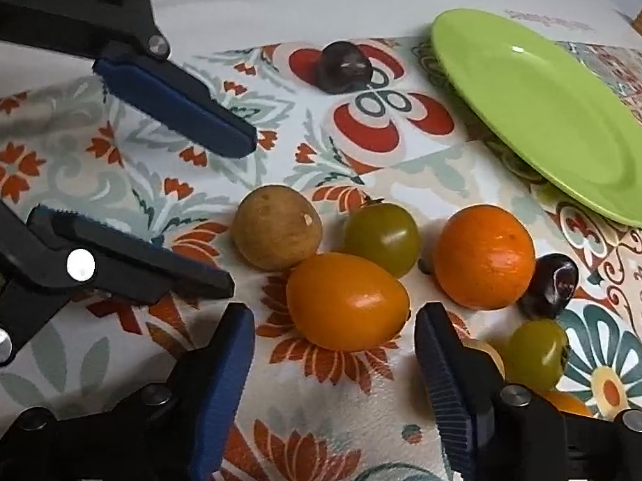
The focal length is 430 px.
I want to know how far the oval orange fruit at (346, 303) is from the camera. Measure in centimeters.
about 11.7 cm
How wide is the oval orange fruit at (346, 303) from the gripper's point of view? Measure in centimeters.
about 3.6 cm
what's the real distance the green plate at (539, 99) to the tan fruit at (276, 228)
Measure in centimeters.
about 24.7 cm
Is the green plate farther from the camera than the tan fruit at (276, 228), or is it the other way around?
the green plate
